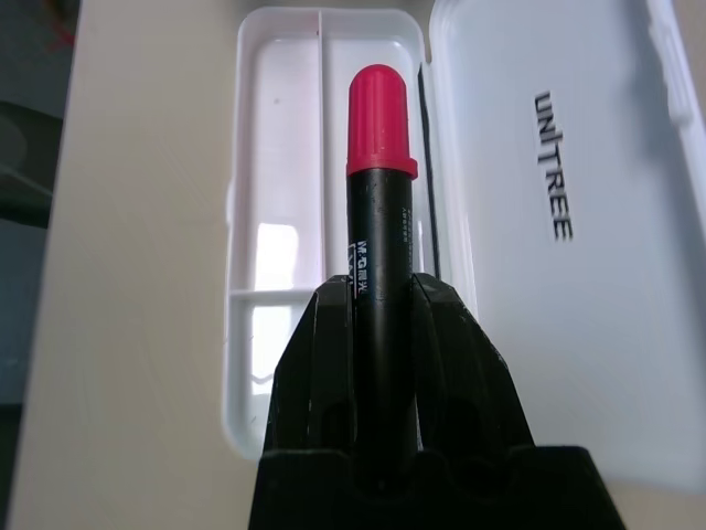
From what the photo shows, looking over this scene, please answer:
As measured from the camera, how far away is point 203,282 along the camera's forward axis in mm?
177

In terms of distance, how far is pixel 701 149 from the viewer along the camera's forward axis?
0.328 ft

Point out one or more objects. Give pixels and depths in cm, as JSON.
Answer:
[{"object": "marker", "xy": [381, 166], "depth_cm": 12.1}]

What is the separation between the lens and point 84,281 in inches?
6.94

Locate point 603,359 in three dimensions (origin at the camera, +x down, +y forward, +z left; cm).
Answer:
(2.6, 11.8, -7.1)

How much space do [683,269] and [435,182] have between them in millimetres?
98

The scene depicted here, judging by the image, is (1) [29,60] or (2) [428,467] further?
(1) [29,60]

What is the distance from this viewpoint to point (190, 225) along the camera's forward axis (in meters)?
0.183

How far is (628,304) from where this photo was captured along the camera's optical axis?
114mm

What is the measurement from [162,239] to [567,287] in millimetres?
154

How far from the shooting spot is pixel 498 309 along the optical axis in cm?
15.5

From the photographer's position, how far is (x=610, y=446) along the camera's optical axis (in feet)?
0.370

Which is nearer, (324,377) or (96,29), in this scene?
(324,377)

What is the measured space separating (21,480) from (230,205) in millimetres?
128

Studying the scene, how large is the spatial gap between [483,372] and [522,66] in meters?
0.123

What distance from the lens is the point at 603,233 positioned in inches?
4.83

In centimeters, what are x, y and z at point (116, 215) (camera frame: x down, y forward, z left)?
(-2.1, 18.4, 9.8)

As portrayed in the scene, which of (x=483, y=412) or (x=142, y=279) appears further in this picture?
(x=142, y=279)
